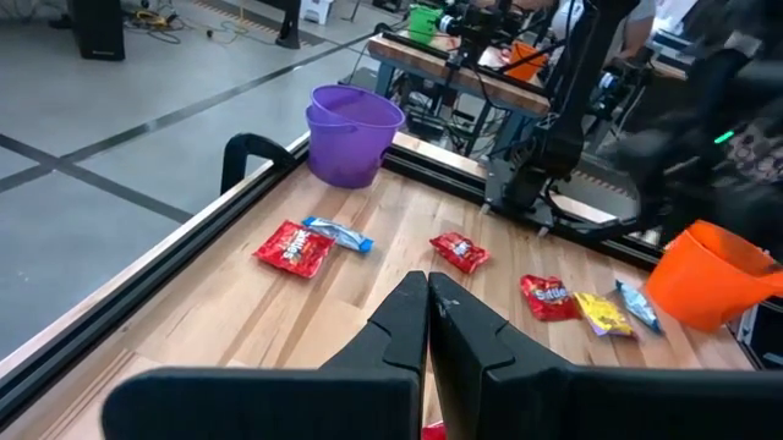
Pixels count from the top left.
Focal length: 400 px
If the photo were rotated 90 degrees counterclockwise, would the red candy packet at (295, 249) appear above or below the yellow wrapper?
below
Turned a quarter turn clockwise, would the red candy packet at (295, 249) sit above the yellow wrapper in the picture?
yes
